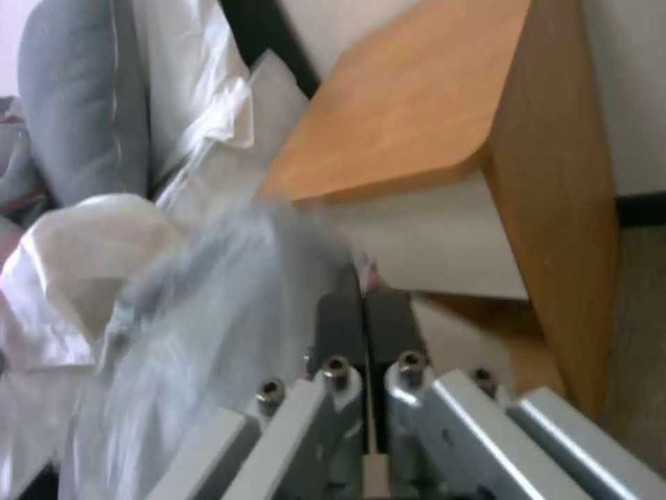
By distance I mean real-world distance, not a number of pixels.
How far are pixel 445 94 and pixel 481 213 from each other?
98mm

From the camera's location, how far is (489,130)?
0.264 metres

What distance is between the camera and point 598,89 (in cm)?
50.8

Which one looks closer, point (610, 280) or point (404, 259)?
point (404, 259)

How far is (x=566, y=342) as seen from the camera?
15.49 inches

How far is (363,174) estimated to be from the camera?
0.356 meters

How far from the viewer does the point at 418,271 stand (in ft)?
1.401

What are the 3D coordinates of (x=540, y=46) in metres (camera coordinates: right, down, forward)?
(0.214, -0.160, 0.347)

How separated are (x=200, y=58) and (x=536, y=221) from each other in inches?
23.11

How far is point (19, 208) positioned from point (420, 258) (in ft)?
2.217

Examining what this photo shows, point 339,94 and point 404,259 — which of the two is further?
point 339,94

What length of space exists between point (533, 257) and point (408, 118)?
163 mm

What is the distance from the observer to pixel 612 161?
22.07 inches

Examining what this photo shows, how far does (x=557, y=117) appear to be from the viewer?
383mm

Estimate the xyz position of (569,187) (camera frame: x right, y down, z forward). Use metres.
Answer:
(0.289, -0.059, 0.412)

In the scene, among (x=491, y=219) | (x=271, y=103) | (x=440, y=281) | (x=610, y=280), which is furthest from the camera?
(x=271, y=103)

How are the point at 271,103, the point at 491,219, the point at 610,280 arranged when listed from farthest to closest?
the point at 271,103 > the point at 610,280 > the point at 491,219

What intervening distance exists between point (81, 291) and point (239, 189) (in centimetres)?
29.8

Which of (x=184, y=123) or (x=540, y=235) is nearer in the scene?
(x=540, y=235)

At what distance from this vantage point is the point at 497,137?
27.4 cm

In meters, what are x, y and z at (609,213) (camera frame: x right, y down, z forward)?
(0.454, -0.047, 0.554)

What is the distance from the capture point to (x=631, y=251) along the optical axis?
58.5cm

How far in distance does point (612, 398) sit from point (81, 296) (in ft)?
2.329
